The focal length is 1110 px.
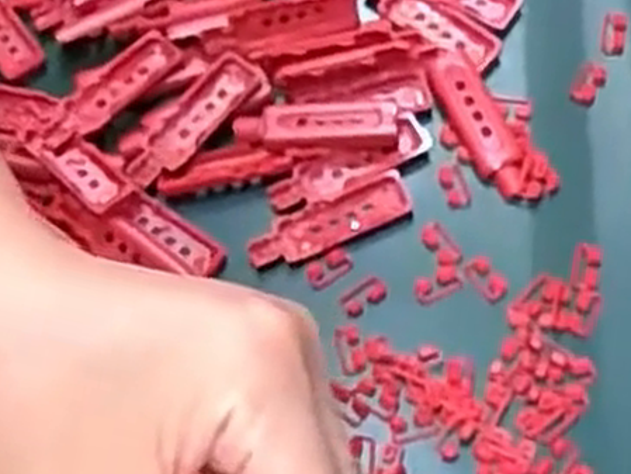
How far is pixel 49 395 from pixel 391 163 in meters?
0.17

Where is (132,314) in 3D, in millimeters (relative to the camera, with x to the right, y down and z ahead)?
(-37, 16, 227)

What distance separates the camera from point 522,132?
370 millimetres

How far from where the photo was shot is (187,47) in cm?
38.4

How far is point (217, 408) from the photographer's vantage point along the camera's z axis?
216 millimetres

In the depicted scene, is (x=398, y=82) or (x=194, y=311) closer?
(x=194, y=311)

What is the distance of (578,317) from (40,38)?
0.21 m

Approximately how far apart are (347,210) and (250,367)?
5.93 inches

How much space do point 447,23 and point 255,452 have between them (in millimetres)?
218

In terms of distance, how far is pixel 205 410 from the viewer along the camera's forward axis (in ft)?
0.71

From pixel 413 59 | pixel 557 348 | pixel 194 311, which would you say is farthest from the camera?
pixel 413 59

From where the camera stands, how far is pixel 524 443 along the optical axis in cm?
32.6

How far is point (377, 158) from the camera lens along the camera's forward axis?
36.8 centimetres

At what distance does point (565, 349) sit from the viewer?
0.34 meters

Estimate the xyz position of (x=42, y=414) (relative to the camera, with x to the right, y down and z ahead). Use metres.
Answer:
(-0.056, 0.036, 0.228)

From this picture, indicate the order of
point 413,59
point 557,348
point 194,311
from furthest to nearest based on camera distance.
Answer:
point 413,59 > point 557,348 > point 194,311

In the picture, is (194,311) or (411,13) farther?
(411,13)

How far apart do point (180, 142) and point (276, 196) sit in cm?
3.8

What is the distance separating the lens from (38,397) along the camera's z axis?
0.23 metres

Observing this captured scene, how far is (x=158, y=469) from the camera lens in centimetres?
22.2

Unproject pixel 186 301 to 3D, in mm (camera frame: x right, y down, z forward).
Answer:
(-26, 13, 228)

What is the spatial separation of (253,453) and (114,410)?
31 mm
